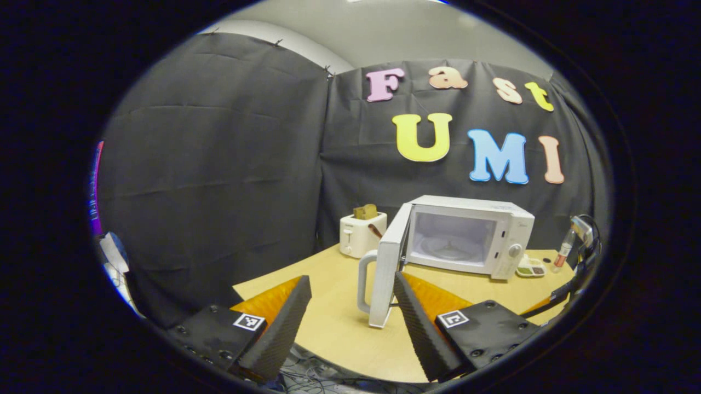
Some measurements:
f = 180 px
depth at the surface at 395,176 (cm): 97.3
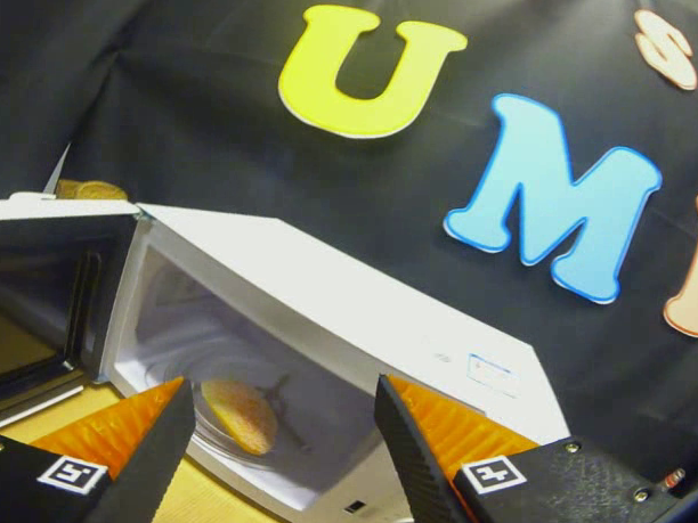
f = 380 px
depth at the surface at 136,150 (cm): 67.5
